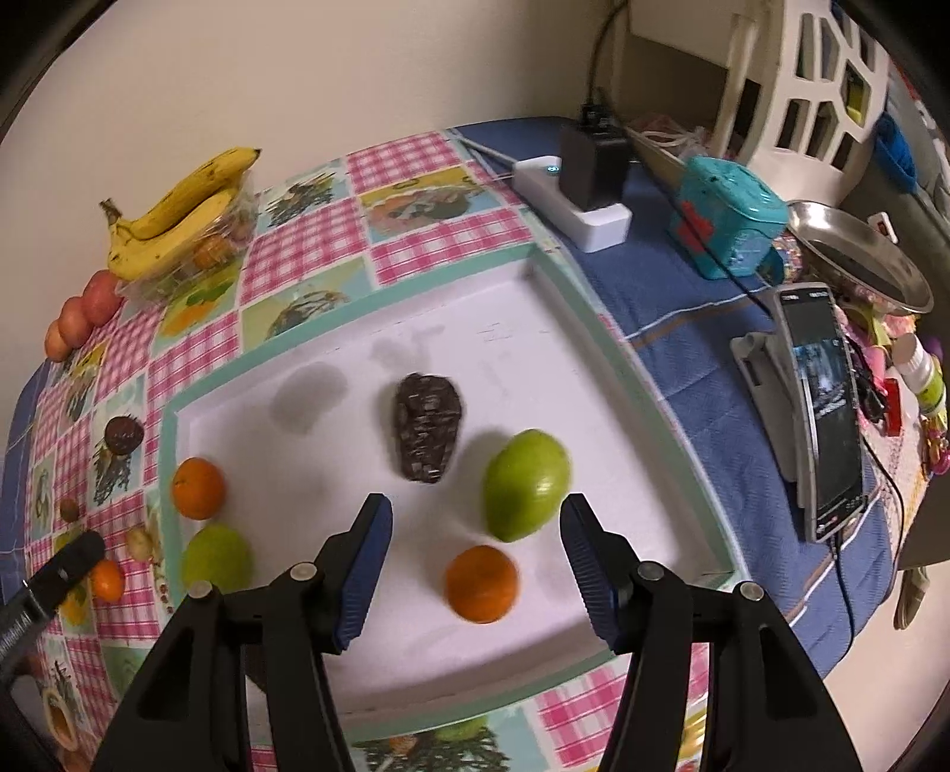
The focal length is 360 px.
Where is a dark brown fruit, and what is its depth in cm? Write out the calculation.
Location: (427, 400)
Edges: (420, 481), (432, 375)
Span in pixels = sqrt((432 - 420)^2 + (481 - 375)^2) = 107 px
Actual span ≈ 5.2 cm
Distance = focal length * actual span / span in pixels = 360 * 5.2 / 107 = 17.5 cm
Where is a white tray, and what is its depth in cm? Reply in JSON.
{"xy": [295, 424], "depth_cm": 20.6}
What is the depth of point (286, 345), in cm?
21.0
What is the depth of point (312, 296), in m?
0.25
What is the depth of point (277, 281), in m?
0.26
